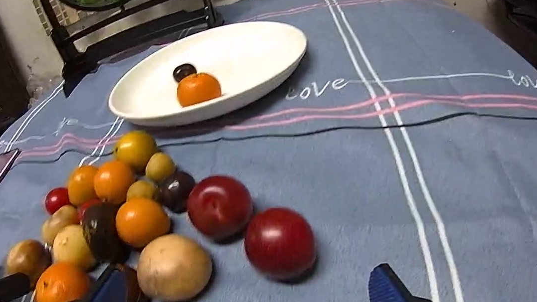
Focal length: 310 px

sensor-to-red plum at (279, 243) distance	15 cm.
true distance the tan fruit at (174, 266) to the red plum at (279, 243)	6 cm.
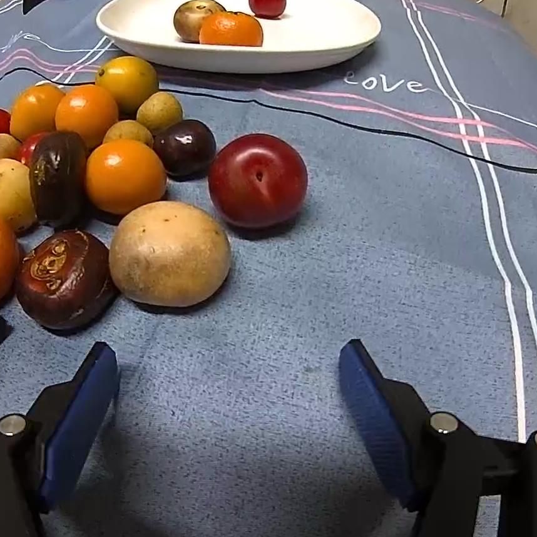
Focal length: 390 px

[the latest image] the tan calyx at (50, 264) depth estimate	13 cm.
